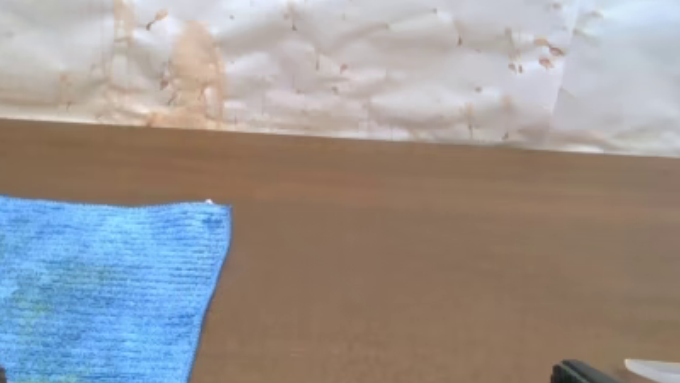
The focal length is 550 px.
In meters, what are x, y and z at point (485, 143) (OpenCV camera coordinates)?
(0.161, -0.054, 0.648)

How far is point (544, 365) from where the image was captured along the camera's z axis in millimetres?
356

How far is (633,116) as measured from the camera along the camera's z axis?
2.123 feet

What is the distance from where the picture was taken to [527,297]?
41.3 cm

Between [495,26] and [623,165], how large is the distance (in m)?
0.20

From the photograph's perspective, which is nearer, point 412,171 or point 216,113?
point 412,171

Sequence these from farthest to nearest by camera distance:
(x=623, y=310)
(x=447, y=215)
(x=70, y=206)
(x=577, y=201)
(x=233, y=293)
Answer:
(x=577, y=201) → (x=447, y=215) → (x=70, y=206) → (x=623, y=310) → (x=233, y=293)

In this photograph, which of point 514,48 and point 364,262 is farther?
point 514,48

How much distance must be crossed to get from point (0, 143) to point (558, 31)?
59.2cm

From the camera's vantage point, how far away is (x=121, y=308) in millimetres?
347

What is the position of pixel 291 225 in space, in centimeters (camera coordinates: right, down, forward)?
(-4.2, 2.8, 46.1)

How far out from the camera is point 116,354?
311mm

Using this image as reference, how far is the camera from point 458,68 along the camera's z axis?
1.994 ft

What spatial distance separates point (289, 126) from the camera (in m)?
0.63

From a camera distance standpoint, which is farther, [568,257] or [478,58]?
[478,58]

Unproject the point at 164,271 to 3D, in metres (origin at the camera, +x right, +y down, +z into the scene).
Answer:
(-0.127, 0.058, 0.384)

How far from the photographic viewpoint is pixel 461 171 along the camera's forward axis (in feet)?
1.91

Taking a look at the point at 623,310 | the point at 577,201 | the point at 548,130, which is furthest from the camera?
the point at 548,130

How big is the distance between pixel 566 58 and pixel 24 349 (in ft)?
1.87

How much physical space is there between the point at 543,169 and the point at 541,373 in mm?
300

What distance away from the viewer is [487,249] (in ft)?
1.51

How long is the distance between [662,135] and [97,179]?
1.986ft

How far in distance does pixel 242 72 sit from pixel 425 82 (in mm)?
199
